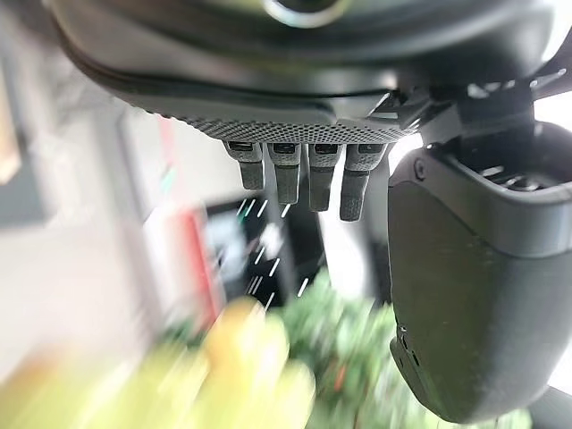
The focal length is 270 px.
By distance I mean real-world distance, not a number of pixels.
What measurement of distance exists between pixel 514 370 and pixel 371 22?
7.6 centimetres

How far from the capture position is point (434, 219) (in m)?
0.063

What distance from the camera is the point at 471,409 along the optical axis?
7.0 cm

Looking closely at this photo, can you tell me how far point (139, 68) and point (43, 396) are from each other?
10.5 cm

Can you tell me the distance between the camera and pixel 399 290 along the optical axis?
0.092m

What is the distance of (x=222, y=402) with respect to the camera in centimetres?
9.8

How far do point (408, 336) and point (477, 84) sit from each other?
0.078 metres

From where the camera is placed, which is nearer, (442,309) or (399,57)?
(399,57)

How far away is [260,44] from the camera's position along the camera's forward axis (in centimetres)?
4.4

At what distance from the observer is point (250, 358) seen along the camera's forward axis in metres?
0.110

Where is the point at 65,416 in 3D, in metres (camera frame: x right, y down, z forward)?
(-0.074, 0.061, 0.083)

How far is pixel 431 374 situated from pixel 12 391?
13.3cm

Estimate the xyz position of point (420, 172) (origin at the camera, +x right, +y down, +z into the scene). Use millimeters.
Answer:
(29, -12, 64)

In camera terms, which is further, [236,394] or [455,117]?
[236,394]

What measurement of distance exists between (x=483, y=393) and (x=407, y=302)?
0.094 ft

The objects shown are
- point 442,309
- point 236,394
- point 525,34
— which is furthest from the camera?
point 236,394

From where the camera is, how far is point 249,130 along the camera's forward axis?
0.084 m

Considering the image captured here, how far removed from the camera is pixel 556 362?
0.196 ft

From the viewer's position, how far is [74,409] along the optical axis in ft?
0.280

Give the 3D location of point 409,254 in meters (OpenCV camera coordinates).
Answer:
(0.032, 0.009, 0.079)

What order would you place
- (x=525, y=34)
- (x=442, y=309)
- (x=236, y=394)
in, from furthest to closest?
1. (x=236, y=394)
2. (x=442, y=309)
3. (x=525, y=34)

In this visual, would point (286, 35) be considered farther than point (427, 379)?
No
